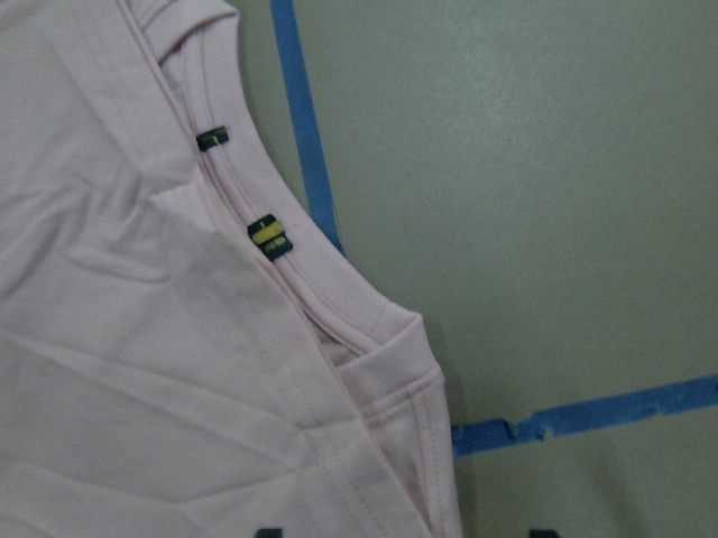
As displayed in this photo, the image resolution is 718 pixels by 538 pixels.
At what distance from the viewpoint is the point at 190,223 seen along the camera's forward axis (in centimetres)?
20.6

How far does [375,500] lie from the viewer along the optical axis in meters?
0.179

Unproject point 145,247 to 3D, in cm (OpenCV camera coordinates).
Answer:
(-8.5, -0.8, 20.6)

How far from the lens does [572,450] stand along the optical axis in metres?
0.179

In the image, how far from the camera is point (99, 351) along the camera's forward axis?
19.7 centimetres

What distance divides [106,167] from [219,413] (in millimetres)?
112

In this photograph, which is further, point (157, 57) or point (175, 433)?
point (157, 57)

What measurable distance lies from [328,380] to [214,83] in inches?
5.22

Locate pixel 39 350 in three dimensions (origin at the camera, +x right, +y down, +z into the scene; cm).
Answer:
(-12.3, 3.2, 19.9)

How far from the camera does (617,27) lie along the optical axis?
21.4 centimetres

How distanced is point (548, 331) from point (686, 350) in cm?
4.8

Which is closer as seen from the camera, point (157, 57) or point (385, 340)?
point (385, 340)

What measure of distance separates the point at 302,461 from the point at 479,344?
7.6cm

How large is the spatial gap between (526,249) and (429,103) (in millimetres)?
71

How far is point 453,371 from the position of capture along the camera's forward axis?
188 mm

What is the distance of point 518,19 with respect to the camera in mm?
218

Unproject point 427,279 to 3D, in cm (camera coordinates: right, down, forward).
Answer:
(2.6, 0.5, 19.6)

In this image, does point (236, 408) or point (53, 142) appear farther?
point (53, 142)

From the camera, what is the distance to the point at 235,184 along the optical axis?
0.209 m

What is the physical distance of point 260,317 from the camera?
19.6 cm

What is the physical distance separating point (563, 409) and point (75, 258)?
194 millimetres
